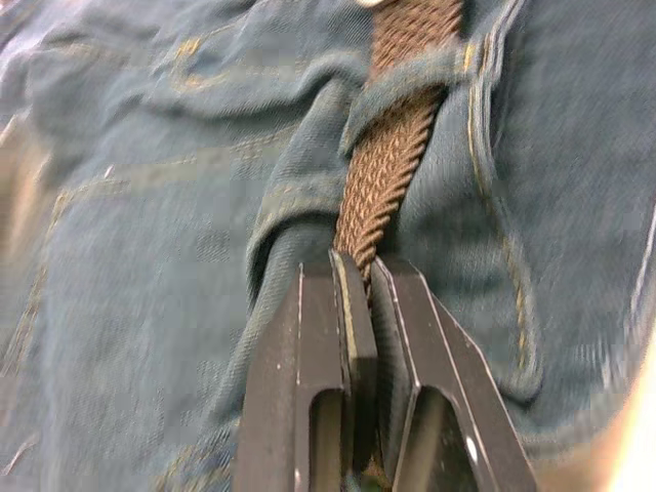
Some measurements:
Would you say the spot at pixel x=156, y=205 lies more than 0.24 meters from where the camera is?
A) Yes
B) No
B
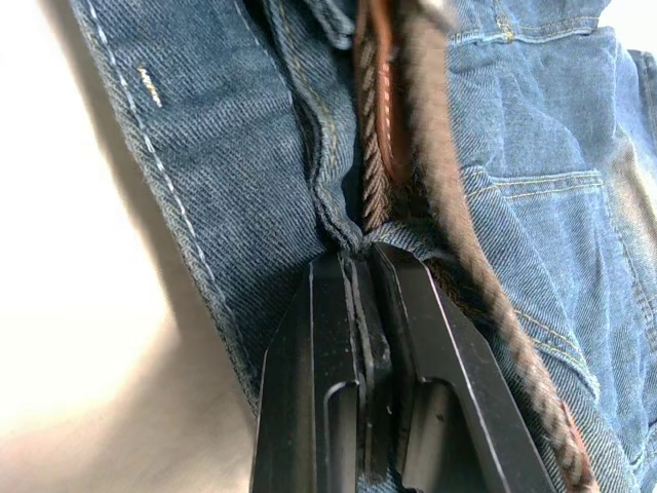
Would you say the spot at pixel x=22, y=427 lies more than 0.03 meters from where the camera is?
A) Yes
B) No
A
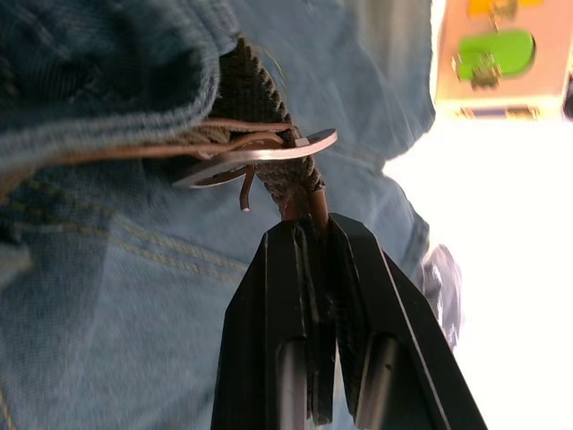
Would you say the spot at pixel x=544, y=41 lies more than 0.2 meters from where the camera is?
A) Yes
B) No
A
